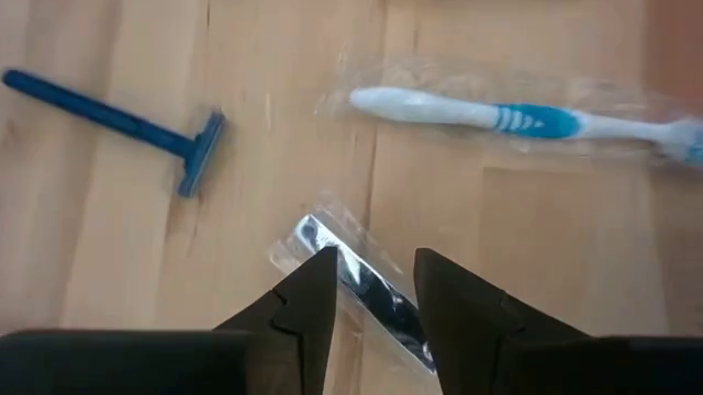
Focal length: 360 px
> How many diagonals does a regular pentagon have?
A regular pentagon has five diagonals.
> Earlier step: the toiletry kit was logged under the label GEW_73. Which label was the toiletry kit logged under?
GEW_73
> Tell me the distance from the viewpoint to the toothbrush at x=515, y=115.
5.8 inches.
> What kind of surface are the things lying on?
A light wooden surface
> how far away is the toothbrush at x=515, y=115 from the blue razor at x=122, y=121
6.6 inches.
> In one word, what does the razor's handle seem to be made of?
Plastic
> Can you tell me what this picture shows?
A dark gripper is over a wooden surface with a blue razor, a wrapped white and blue toothbrush and a shiny silvery item in clear wrapping.
